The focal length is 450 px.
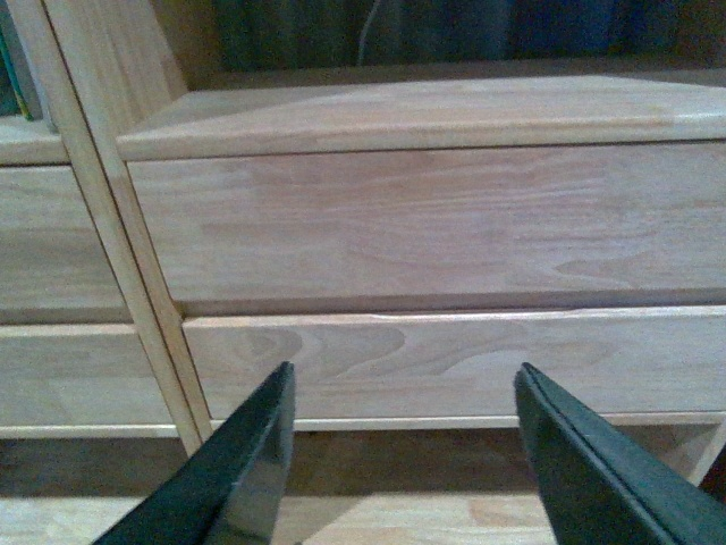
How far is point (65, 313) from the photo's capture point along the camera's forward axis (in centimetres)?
42.0

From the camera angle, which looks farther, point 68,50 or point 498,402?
point 498,402

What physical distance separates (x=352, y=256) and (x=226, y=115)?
0.508ft

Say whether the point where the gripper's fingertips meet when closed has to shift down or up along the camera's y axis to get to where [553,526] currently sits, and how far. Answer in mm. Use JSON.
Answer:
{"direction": "down", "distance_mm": 24}

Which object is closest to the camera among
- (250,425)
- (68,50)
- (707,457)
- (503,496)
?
(250,425)

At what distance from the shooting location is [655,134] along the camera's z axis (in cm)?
32.1

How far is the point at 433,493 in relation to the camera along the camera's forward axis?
0.760 m

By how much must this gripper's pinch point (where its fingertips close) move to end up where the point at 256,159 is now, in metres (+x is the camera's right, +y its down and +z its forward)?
(-0.086, -0.110, 0.232)

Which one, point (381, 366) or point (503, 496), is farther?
point (503, 496)

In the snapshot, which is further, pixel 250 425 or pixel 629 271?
pixel 629 271

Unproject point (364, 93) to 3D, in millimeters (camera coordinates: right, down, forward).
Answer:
(2, -172, 422)

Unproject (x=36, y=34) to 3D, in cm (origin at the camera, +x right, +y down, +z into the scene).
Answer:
(-20.8, -15.5, 28.5)

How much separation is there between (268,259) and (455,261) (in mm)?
156

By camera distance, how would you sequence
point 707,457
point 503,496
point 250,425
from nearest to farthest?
point 250,425 → point 707,457 → point 503,496

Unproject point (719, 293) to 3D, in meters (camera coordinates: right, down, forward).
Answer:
(0.324, 0.014, 0.406)

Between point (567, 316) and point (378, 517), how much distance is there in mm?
500

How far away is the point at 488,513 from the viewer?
72.8 cm

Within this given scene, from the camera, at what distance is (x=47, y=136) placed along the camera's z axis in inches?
12.99

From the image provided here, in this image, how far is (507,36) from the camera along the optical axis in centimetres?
62.7

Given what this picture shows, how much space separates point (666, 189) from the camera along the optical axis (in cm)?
34.3

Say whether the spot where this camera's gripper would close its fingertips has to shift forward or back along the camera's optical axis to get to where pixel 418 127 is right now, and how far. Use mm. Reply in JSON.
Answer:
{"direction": "forward", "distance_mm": 221}

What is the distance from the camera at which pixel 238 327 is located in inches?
16.51

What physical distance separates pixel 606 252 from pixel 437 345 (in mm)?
167

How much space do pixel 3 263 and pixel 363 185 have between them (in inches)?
12.47

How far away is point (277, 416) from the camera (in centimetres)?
8.4

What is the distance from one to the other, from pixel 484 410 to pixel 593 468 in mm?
436

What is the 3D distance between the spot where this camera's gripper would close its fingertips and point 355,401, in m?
0.387
